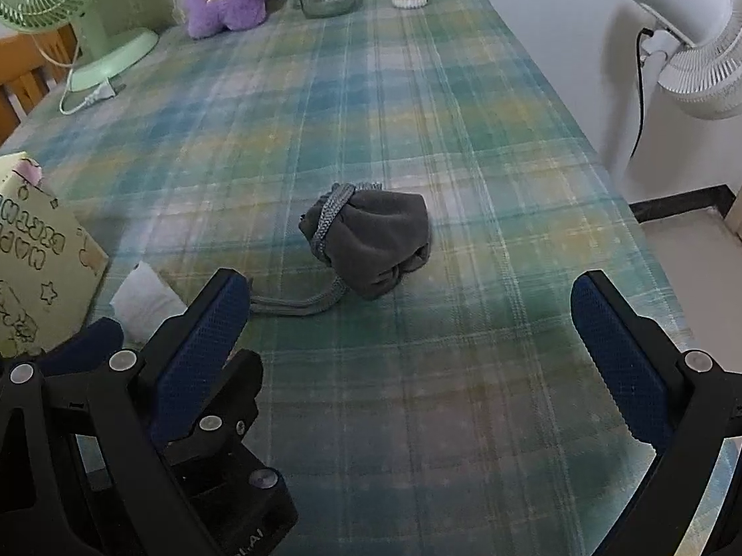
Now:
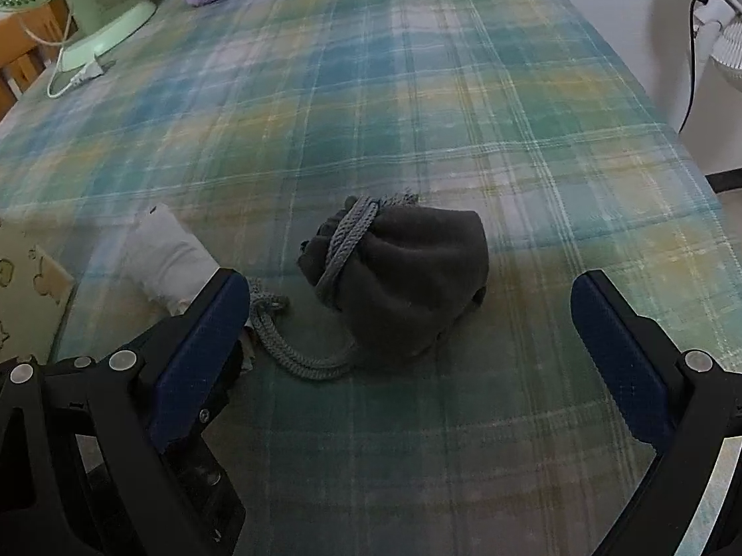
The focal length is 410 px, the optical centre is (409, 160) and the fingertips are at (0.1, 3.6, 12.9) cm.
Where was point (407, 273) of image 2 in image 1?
[373, 229]
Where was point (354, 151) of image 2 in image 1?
[336, 161]
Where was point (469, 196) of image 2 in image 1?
[419, 190]
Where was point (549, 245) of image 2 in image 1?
[476, 223]
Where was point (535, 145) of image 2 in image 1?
[472, 155]
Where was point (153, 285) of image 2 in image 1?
[178, 259]
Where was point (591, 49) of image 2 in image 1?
[528, 80]
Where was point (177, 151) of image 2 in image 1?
[193, 161]
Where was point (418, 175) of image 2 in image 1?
[383, 176]
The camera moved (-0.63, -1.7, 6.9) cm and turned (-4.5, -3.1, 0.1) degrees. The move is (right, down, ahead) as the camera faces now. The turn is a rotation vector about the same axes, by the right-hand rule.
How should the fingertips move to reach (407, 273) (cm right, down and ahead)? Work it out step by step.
In image 1: (373, 229)
Lens distortion: small
With the camera's turn undone = (373, 229) rotated by (4.5, 3.1, -0.1) degrees = (396, 196)
Parallax in y = 196 - 273 = -77 px
Pixels from centre = 196 - 160 = 36 px
Depth = (focal length * move down - pixels from centre * move ahead) / parallax = (410 * (-1.7) - 36 * 6.9) / (-77) = (-697 - 248.4) / (-77) = -945.4 / (-77) = 12.3 cm
Right of the camera = (x - centre x) * depth / focal length = (407 - 409) * 12.3 / 410 = -0.1 cm
Down from the camera = (y - centre y) * depth / focal length = (273 - 160) * 12.3 / 410 = 3.4 cm
From the fingertips = (right, down, depth) - fingertips = (-0.1, 3.4, 12.3) - (0.1, 3.6, 12.9) = (-0.2, -0.2, -0.6) cm
Would closing now pinch that exact spot? yes
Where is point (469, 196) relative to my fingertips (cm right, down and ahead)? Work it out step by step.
In image 1: (419, 190)
Lens distortion: small
With the camera's turn undone = (419, 190) rotated by (4.5, 3.1, -0.1) degrees = (441, 158)
Parallax in y = 158 - 196 = -38 px
Pixels from centre = 158 - 160 = -2 px
Depth = (focal length * move down - pixels from centre * move ahead) / parallax = (410 * (-1.7) - (-2) * 6.9) / (-38) = (-697 - (-13.8)) / (-38) = -683.2 / (-38) = 18.0 cm
Right of the camera = (x - centre x) * depth / focal length = (469 - 409) * 18.0 / 410 = 2.6 cm
Down from the camera = (y - centre y) * depth / focal length = (196 - 160) * 18.0 / 410 = 1.6 cm
From the fingertips = (right, down, depth) - fingertips = (2.6, 1.6, 18.0) - (0.1, 3.6, 12.9) = (2.5, -2.0, 5.1) cm
Would closing now pinch that exact spot? no
